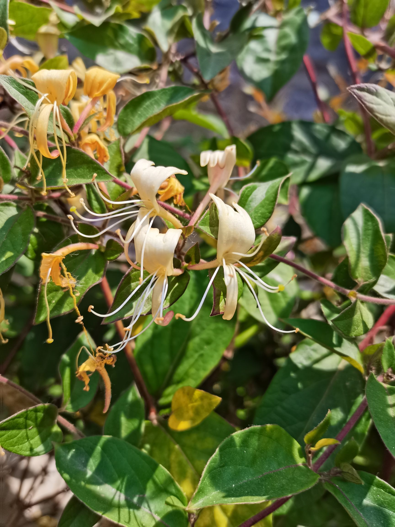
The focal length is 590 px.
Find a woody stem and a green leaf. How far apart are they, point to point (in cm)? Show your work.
Woody stem: pixel (129, 354), depth ≈ 22.3 cm
Green leaf: pixel (184, 344), depth ≈ 23.4 cm
Gap across the image ≈ 2.0 cm
Depth gap = 23.4 - 22.3 = 1.1 cm
Distance = sqrt(gap across the image^2 + depth gap^2) = sqrt(2.0^2 + 1.1^2) = 2.3 cm
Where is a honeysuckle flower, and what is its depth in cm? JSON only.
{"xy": [157, 269], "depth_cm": 16.4}
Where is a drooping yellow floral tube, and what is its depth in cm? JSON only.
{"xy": [46, 105], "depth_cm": 16.7}
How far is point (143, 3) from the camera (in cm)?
27.2
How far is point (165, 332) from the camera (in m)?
0.236
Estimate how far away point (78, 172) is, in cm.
17.6
